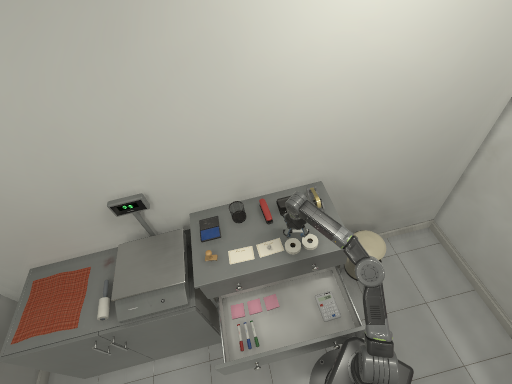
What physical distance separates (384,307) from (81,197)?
1.407 metres

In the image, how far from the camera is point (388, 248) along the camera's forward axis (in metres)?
2.324

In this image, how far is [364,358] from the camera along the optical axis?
0.959 m

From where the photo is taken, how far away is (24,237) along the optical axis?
148.3 cm

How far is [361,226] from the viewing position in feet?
7.110

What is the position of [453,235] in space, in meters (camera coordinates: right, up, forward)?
(1.520, -0.335, 2.141)

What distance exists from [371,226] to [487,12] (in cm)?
147.9

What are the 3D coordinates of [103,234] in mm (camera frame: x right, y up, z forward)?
(-876, -244, 1599)

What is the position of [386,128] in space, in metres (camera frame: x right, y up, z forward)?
(0.676, 0.329, 1.441)

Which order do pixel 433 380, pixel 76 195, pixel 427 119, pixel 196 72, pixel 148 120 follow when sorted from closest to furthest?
pixel 196 72 → pixel 148 120 → pixel 76 195 → pixel 427 119 → pixel 433 380

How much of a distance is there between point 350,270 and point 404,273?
1.429ft

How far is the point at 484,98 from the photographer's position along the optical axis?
1427 millimetres

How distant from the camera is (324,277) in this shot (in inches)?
65.66

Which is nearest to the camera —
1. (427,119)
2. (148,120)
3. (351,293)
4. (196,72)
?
(196,72)

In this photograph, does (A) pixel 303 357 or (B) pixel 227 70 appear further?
(A) pixel 303 357

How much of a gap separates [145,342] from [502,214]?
2256mm

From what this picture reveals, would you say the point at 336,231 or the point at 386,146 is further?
the point at 386,146

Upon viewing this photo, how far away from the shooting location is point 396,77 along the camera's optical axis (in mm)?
1224

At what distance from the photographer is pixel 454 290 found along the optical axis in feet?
6.733

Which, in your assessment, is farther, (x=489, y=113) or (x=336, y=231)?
(x=489, y=113)

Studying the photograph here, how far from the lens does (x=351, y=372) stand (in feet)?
3.646

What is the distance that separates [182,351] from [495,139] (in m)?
2.370

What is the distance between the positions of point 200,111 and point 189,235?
83.2 cm
